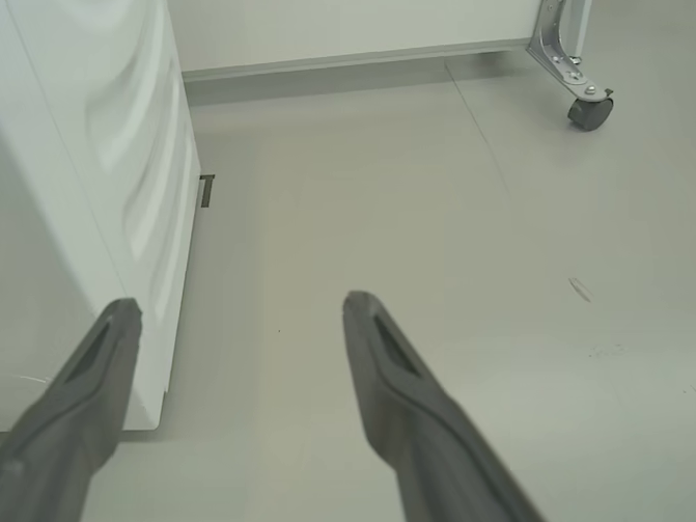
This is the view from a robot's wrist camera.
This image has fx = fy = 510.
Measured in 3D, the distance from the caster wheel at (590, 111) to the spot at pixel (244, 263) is 55.2 cm.
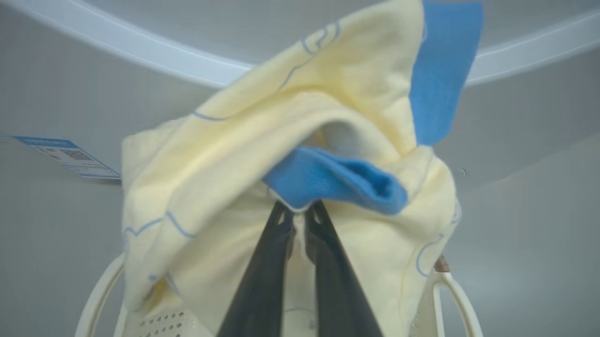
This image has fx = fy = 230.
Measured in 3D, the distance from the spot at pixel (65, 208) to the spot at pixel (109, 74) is 28.4 cm.
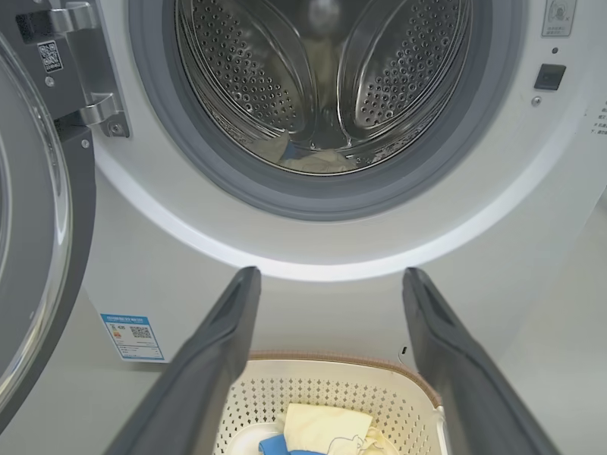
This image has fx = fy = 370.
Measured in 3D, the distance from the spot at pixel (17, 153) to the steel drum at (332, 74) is 24.8 cm.
